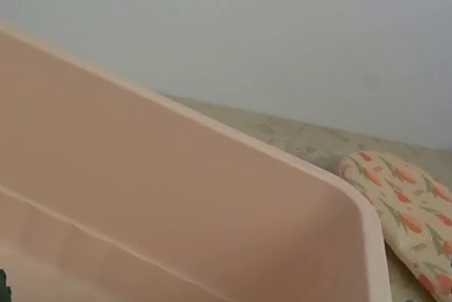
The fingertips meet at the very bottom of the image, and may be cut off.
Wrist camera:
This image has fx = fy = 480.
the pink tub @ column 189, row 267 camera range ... 29 centimeters
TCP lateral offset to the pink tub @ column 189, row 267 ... left 2 centimeters
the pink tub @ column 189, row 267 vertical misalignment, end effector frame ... down 13 centimeters
